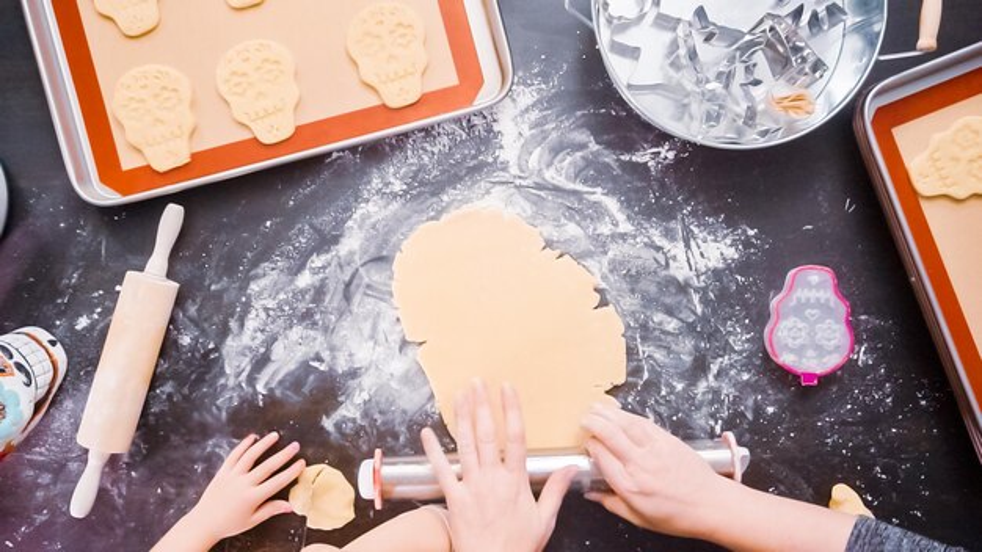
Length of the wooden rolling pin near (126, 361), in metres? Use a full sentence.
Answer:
The estimate for the length of the wooden rolling pin near (126, 361) is 0.326 m.
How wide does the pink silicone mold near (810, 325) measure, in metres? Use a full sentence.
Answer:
The width of the pink silicone mold near (810, 325) is 0.086 m.
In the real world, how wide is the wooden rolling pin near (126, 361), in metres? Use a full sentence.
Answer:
To fit around the wooden rolling pin near (126, 361), the fingers should spread 0.050 m.
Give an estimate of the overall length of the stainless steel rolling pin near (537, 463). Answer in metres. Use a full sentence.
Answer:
The real-world length of the stainless steel rolling pin near (537, 463) comes to approximately 0.388 m.
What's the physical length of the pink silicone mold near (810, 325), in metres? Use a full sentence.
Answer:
The estimated length of the pink silicone mold near (810, 325) is 0.124 m.
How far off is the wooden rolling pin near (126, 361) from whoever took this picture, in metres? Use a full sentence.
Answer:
The distance between the lens and the wooden rolling pin near (126, 361) is 1.045 m.
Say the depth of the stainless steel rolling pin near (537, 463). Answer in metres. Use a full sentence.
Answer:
Looking through the camera, the stainless steel rolling pin near (537, 463) is about 1.022 m away.
